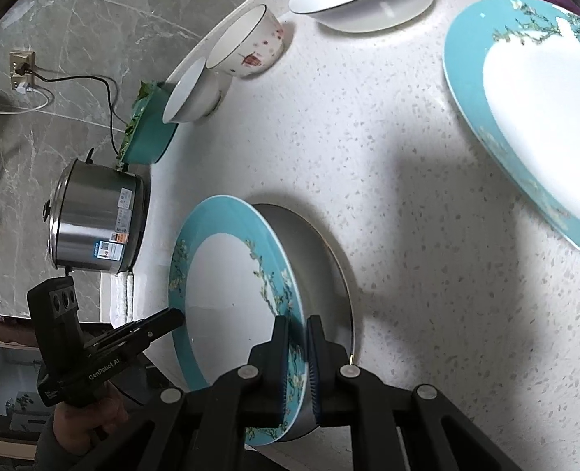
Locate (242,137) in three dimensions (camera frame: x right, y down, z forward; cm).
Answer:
(-5.4, -11.3, 27.0)

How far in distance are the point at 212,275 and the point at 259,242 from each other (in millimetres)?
64

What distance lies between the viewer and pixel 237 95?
0.992 ft

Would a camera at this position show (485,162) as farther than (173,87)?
No

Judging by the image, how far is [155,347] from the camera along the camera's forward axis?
1.127 ft

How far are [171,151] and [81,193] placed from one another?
20.0cm

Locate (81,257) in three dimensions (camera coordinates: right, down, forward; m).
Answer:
(-0.417, 0.032, 0.375)

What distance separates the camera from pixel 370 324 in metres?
0.14

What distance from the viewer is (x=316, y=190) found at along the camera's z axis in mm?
186

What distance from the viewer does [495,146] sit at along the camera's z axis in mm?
84

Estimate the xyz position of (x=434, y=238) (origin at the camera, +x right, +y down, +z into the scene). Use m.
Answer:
(0.080, 0.000, 0.124)

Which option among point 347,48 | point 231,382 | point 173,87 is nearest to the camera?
point 231,382

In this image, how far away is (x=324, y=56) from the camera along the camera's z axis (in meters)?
0.21

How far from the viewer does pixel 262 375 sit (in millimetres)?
70

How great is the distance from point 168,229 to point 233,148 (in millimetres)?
182

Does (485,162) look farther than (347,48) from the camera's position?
No

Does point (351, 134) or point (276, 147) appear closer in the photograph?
point (351, 134)

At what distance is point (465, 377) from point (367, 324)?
0.228ft

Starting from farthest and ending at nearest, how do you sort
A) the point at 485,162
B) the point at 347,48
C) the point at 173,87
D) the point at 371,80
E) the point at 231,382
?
the point at 173,87 → the point at 347,48 → the point at 371,80 → the point at 485,162 → the point at 231,382

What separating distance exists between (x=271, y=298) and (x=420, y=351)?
91 millimetres

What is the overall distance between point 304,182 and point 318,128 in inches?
1.92

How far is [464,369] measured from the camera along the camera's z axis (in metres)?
0.10

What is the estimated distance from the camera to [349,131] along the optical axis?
0.17 meters
